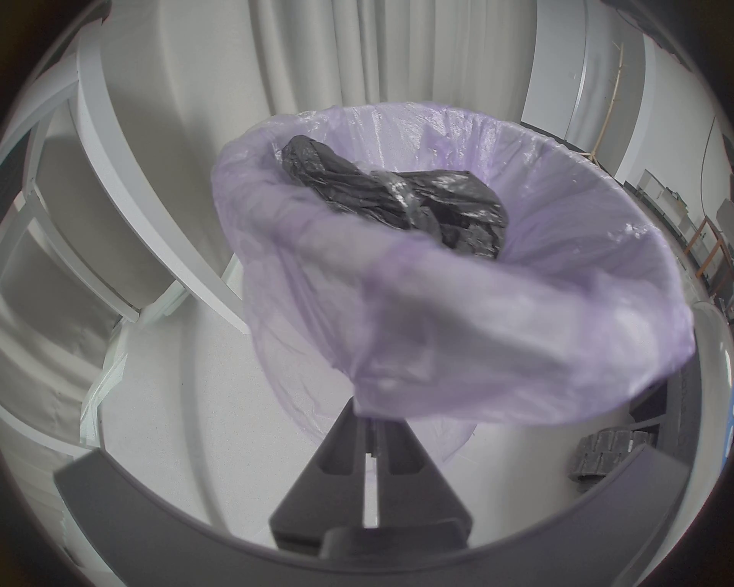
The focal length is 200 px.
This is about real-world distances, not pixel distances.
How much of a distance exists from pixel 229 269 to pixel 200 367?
7.66 inches

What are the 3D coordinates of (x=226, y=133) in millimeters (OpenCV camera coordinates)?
(-209, -242, 206)

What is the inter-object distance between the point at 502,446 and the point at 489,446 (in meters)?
0.018

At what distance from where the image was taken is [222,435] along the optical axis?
192 mm

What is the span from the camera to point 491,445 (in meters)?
0.181

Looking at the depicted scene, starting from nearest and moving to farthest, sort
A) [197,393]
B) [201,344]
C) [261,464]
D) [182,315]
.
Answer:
[261,464] < [197,393] < [201,344] < [182,315]

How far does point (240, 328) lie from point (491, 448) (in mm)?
368

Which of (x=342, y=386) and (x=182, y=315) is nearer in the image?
(x=342, y=386)

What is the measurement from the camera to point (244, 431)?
0.198 meters

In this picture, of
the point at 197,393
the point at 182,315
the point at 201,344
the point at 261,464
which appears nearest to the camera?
the point at 261,464

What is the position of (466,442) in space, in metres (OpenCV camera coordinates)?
(0.123, 0.180, 0.189)

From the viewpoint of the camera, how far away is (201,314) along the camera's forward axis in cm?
30.2

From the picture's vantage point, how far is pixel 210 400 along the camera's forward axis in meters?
0.217

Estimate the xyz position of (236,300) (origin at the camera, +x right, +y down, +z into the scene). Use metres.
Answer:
(-0.167, 0.008, 0.229)

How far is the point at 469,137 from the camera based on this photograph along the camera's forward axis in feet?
0.465

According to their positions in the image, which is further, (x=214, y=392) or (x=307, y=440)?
(x=214, y=392)

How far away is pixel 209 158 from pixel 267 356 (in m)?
0.326

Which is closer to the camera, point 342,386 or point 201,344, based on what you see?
point 342,386

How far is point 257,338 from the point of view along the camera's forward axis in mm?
271

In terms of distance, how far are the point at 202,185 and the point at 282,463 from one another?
42.6 cm

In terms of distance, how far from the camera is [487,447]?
7.10 inches

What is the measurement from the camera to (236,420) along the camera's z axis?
0.672 ft

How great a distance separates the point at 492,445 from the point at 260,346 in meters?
0.339
